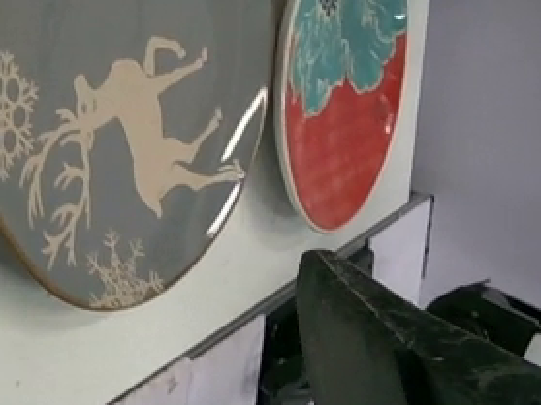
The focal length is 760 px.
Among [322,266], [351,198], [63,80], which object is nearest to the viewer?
[322,266]

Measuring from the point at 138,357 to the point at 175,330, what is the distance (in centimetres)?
3.4

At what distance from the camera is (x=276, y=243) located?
0.508 meters

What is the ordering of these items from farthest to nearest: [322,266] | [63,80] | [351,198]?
[351,198] > [63,80] > [322,266]

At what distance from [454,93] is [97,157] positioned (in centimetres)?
56.7

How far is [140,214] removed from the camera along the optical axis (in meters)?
0.337

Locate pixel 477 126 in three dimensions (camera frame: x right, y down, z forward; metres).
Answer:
(0.205, -0.077, 0.810)

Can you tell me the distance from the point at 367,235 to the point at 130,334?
357 mm

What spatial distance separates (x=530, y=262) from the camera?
82.9 cm

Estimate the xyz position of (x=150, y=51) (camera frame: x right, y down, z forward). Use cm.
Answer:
(-5.4, -6.8, 33.6)

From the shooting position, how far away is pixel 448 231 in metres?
0.854

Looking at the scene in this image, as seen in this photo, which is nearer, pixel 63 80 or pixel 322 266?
pixel 322 266

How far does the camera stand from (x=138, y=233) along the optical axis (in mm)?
334

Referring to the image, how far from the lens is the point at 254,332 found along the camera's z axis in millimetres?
494

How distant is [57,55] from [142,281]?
0.352ft

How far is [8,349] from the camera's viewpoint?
11.36 inches

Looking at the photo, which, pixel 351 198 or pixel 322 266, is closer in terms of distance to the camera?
pixel 322 266

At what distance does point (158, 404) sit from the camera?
0.400 metres

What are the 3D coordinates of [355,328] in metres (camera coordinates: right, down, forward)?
(0.012, 0.018, 0.113)

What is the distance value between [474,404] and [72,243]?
23.5 cm

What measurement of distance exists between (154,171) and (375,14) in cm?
27.9

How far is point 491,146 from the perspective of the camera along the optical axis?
81.1 cm
